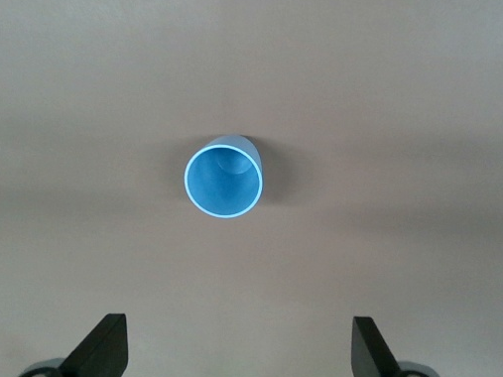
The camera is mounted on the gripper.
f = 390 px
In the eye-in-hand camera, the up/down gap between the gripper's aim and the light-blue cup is 3.6 centimeters up.
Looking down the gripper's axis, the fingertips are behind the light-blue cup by 32.3 centimeters.
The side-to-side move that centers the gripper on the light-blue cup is 4.3 centimeters to the left.
